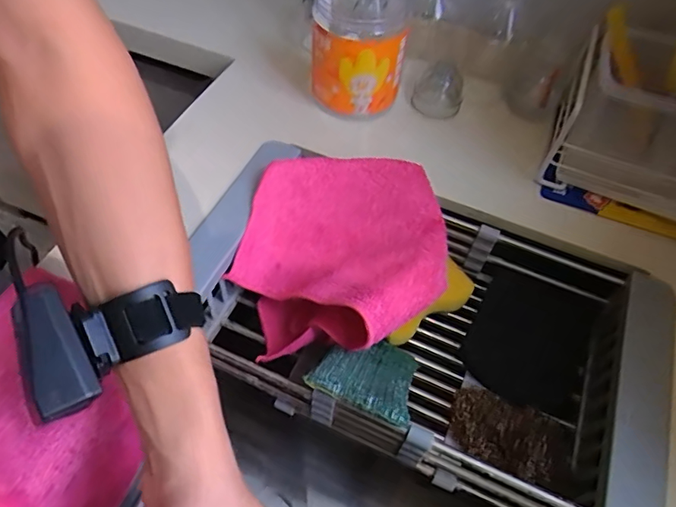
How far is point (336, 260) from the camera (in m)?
0.410
